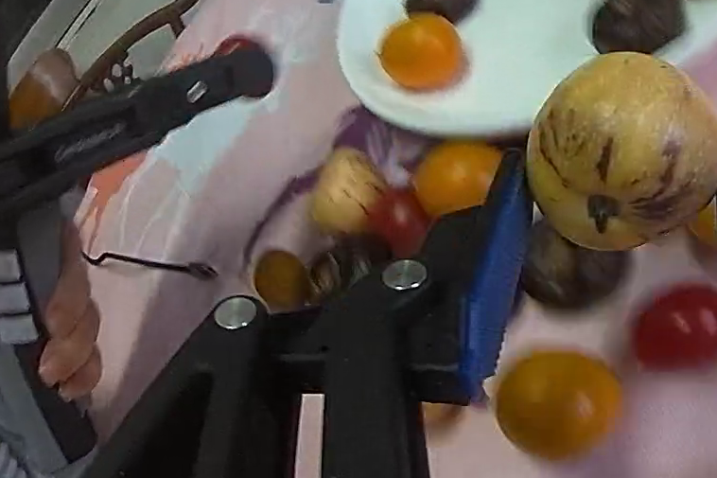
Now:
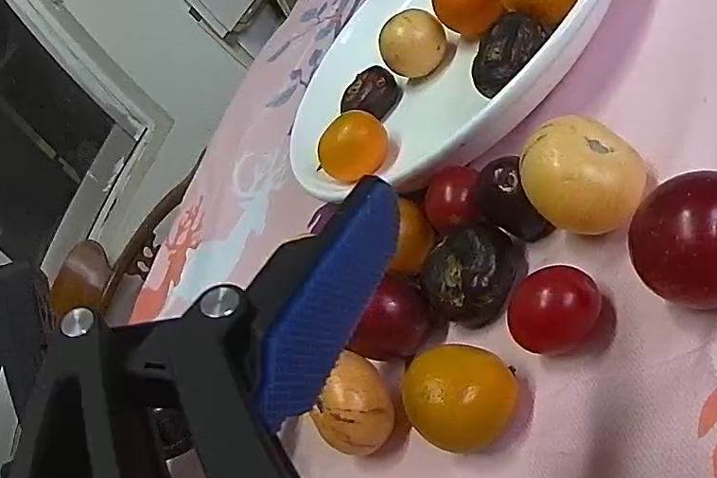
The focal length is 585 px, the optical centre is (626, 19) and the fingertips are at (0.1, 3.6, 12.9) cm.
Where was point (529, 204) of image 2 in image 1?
[672, 209]
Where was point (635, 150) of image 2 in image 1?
out of view
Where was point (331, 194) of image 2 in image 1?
[387, 100]
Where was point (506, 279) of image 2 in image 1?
[620, 276]
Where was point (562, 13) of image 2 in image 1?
out of view
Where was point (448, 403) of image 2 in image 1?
[554, 408]
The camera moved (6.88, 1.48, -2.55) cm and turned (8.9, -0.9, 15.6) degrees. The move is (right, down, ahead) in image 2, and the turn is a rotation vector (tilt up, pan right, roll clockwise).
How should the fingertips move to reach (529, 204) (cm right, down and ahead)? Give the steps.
In image 1: (672, 209)
Lens distortion: small
With the camera's turn undone = (672, 209) rotated by (-8.9, 0.9, -15.6) degrees = (750, 292)
Shift in x = 750 - 529 = 221 px
Pixels from centre = 750 - 626 = 124 px
Depth = (focal length · move right - pixels from centre · move ahead) / shift = (585 · 6.88 - 124 · (-2.55)) / 221 = (4024.8 - (-316.2)) / 221 = 4341 / 221 = 19.6 cm
Right of the camera ≈ -3.4 cm
Down from the camera ≈ 6.5 cm
From the fingertips = (right, down, depth) - fingertips = (-3.4, 6.5, 19.6) - (0.1, 3.6, 12.9) = (-3.5, 2.9, 6.7) cm
Between the fingers? no
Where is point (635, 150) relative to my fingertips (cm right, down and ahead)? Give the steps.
In image 1: out of view, so can't triangulate
Estimated depth ≈ 19.9 cm
Right of the camera = (x - centre x) · depth / focal length = (635 - 626) · 19.9 / 585 = 0.3 cm
Down from the camera = (y - centre y) · depth / focal length = (150 - 19) · 19.9 / 585 = 4.5 cm
From the fingertips = (right, down, depth) - fingertips = (0.3, 4.5, 19.9) - (0.1, 3.6, 12.9) = (0.2, 0.9, 7.0) cm
Between the fingers? no
